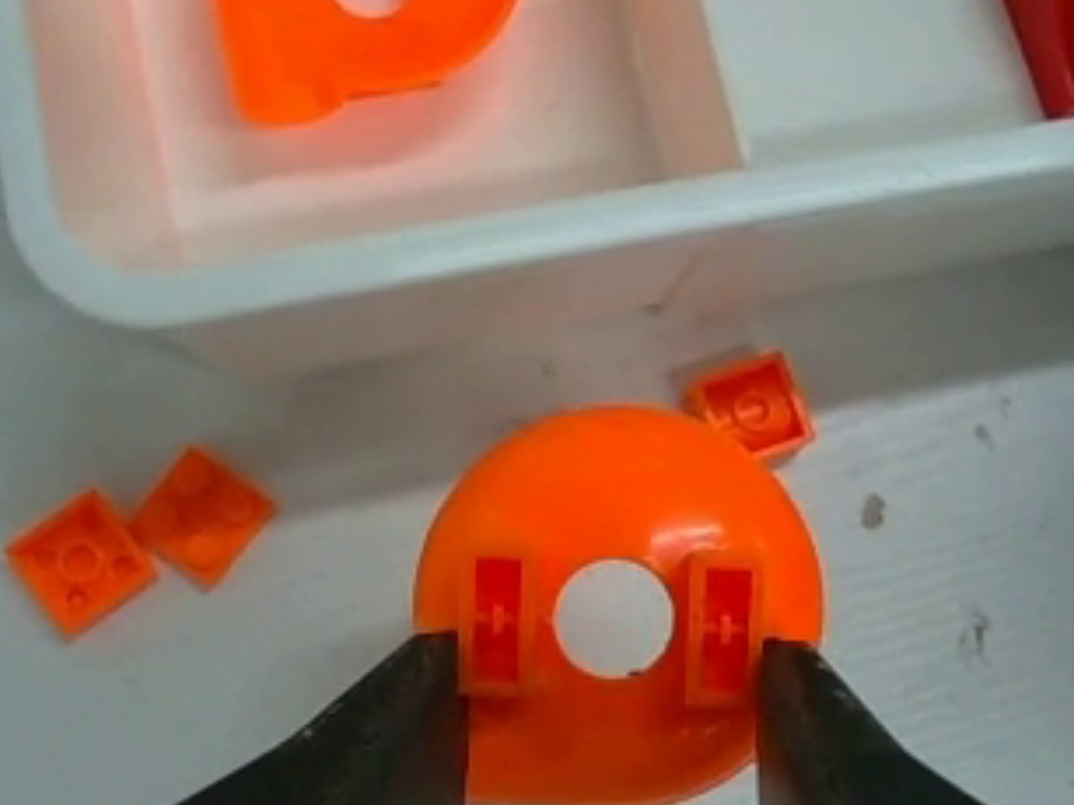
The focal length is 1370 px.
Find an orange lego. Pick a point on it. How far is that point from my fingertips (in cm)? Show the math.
Where the fingertips would meet: pixel (633, 669), depth ≈ 14.9 cm
Orange lego: pixel (75, 561), depth ≈ 20.1 cm
Forward = object depth - fingertip depth = 20.1 - 14.9 = 5.2 cm
Right of the fingertips ≈ -8.5 cm
Down from the fingertips ≈ -1.0 cm
Distance = sqrt(forward^2 + right^2 + down^2) = sqrt(5.2^2 + (-8.5)^2 + (-1.0)^2) = 10.0 cm
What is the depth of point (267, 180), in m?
0.21
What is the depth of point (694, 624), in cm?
14.8
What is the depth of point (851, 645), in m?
0.23
